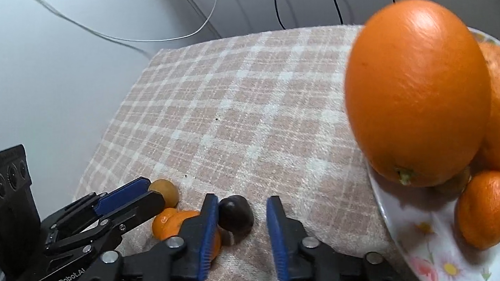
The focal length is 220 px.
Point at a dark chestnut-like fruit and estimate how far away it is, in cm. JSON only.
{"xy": [235, 212], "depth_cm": 12.3}
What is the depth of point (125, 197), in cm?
17.2
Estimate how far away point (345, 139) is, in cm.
12.9
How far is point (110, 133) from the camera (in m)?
0.316
